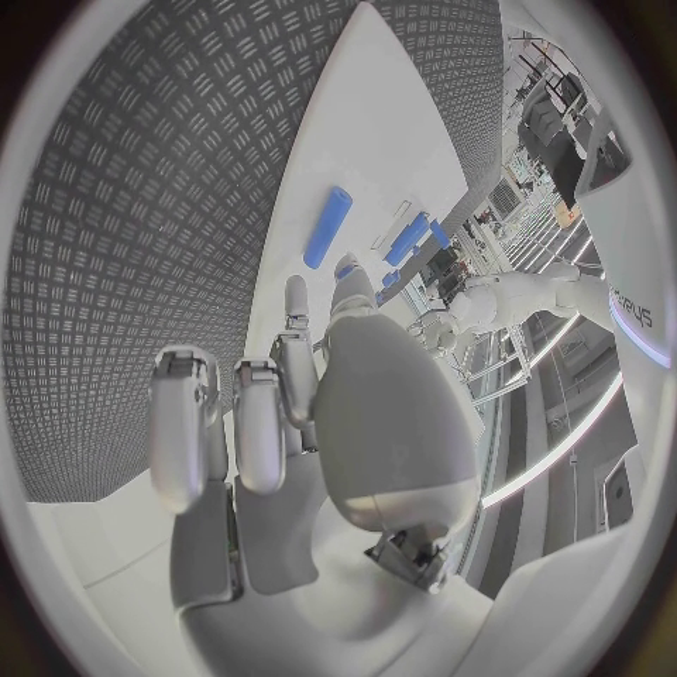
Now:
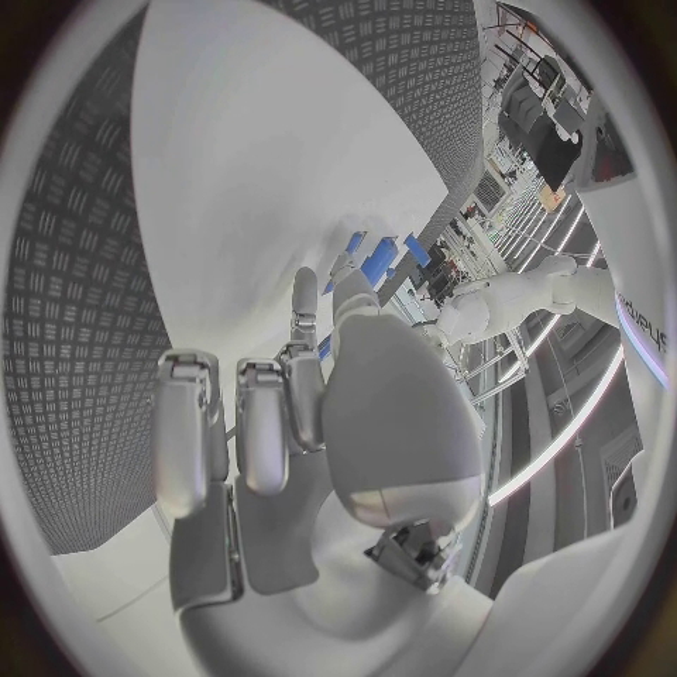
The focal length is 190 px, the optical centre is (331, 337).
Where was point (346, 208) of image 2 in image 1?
[400, 178]
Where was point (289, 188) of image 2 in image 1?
[377, 150]
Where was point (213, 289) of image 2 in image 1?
[312, 205]
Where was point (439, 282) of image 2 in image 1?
[449, 282]
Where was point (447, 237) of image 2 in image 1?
[461, 239]
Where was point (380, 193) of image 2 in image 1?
[421, 174]
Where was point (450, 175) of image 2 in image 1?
[470, 172]
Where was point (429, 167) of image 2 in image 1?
[456, 162]
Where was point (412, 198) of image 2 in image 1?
[440, 185]
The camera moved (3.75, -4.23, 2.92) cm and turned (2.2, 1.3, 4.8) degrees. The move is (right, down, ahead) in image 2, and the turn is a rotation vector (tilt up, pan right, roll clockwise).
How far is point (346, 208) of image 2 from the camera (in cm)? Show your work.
Same point in image 1: (400, 178)
Lens distortion: too large to triangulate
Estimated depth ~ 11.1 cm
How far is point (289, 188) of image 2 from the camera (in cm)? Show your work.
Same point in image 1: (377, 150)
Lens distortion: too large to triangulate
Estimated depth ~ 7.3 cm
